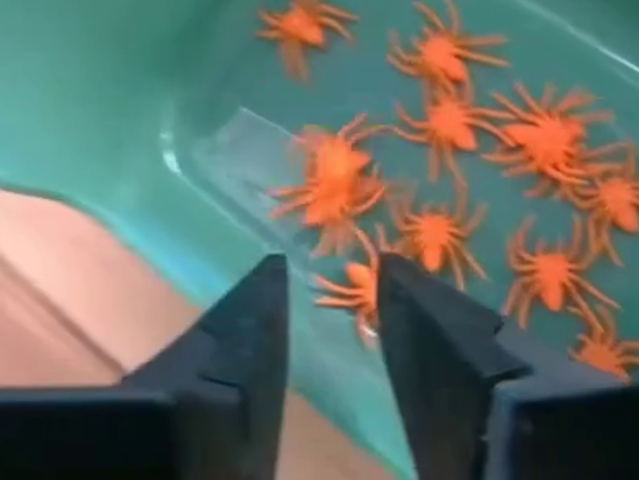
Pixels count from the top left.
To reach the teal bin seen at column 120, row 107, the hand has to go left.
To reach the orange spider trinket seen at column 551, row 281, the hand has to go right.
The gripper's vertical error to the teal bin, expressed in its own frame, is 0.9 inches up.
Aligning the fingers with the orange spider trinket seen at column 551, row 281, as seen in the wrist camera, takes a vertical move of 0.8 inches down.
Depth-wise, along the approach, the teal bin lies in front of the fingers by 2.1 inches.
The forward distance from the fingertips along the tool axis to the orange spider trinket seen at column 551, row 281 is 1.3 inches.
